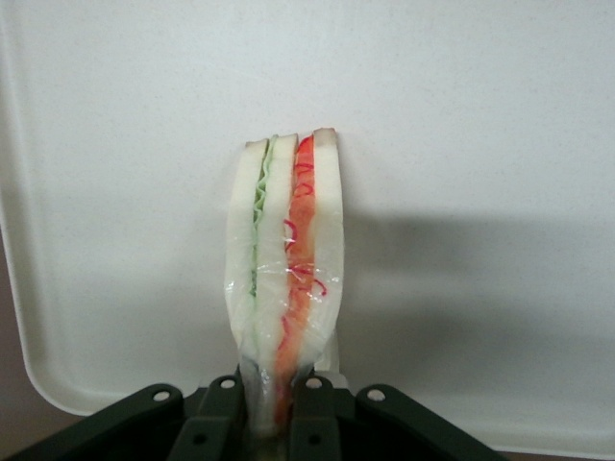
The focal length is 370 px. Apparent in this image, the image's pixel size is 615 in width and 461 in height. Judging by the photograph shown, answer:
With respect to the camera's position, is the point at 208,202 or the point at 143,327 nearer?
the point at 208,202

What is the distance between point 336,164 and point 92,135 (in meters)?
0.14

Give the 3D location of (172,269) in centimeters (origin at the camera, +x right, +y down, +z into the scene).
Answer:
(-8.1, 2.0, 21.8)

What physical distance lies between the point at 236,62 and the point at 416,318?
6.62 inches

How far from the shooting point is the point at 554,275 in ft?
0.66

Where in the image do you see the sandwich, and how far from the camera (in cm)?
(286, 260), 13.9 cm

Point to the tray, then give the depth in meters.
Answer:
(480, 145), 0.187 meters

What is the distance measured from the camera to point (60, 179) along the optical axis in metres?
0.21

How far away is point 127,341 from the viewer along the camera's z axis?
0.761 feet

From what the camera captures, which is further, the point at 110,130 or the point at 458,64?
the point at 110,130

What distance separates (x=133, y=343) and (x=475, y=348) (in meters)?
0.21

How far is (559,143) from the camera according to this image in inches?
7.25

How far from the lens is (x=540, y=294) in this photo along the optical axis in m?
0.20

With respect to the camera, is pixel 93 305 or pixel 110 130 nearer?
pixel 110 130

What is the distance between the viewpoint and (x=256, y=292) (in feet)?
0.45

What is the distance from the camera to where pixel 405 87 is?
0.18 meters

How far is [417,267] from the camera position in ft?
0.67

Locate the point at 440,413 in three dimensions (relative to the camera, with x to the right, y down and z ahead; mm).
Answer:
(79, 108, 225)
